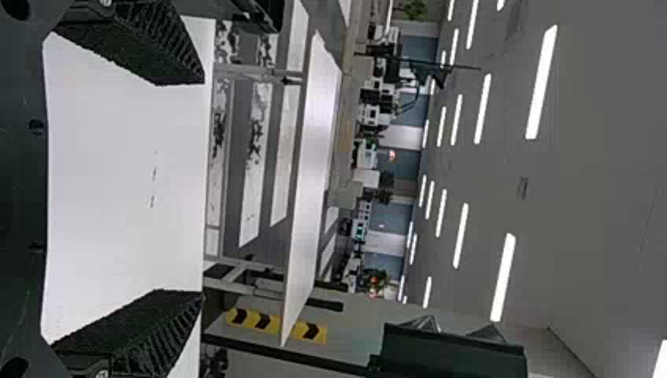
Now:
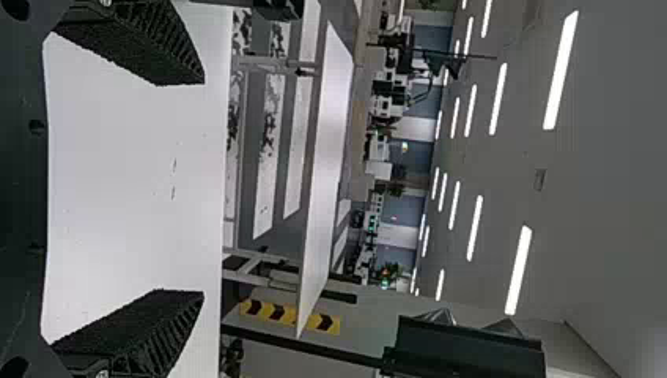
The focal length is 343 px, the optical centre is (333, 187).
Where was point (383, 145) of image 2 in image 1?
[370, 153]
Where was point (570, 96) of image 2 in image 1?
[550, 107]
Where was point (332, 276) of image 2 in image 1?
[319, 284]
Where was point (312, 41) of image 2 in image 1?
[300, 50]
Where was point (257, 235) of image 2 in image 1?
[243, 243]
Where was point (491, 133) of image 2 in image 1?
[476, 141]
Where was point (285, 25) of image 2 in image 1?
[271, 35]
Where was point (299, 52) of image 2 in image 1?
[286, 61]
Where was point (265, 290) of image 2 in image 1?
[250, 299]
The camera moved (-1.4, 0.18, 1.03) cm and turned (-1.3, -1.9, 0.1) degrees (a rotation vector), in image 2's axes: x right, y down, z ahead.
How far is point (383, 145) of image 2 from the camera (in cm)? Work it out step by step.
In image 1: (370, 153)
Lens distortion: small
With the camera's turn undone = (370, 153) rotated by (1.3, 1.9, -0.1) degrees = (382, 145)
Parallax in x = 382 - 383 = -1 px, too small to triangulate
Depth ≈ 965.9 cm
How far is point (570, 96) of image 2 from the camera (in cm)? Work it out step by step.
In image 1: (550, 107)
Lens distortion: small
With the camera's turn undone = (550, 107) rotated by (1.3, 1.9, -0.1) degrees = (567, 96)
Parallax in x = 567 - 570 = -3 px, too small to triangulate
Depth ≈ 351.7 cm
